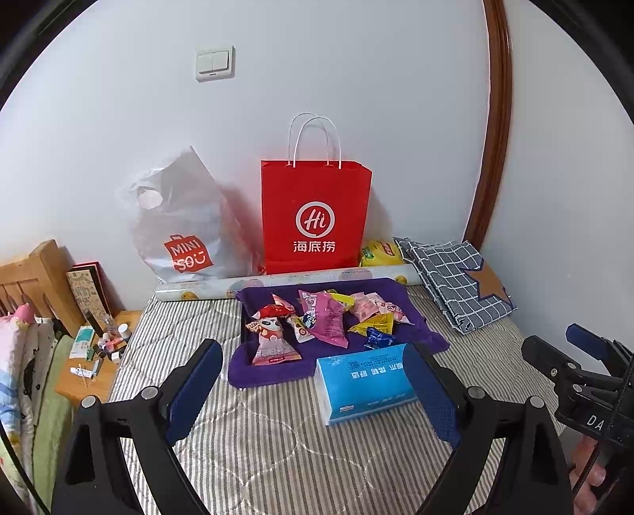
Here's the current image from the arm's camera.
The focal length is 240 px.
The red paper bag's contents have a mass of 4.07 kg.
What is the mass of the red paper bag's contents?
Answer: The red paper bag's contents have a mass of 4.07 kg.
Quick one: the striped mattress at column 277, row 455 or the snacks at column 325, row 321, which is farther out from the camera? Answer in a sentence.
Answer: It's the snacks.
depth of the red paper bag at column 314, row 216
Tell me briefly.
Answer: Around 51.2 cm.
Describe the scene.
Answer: A striped surface holds a purple cloth or tray with colorful wrapped snacks, a blue box in front and a folded checked cloth to the right. A red paper bag and a white plastic bag stand at the back against a white wall. Black gripper parts are visible in the foreground, and a wooden bed frame and small table are on the left.
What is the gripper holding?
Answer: The gripper isn't holding anything.
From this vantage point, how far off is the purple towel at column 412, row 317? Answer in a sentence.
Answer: The camera is 44.2 cm from the purple towel at column 412, row 317.
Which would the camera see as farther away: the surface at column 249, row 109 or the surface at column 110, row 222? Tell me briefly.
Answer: Farther: the surface at column 110, row 222
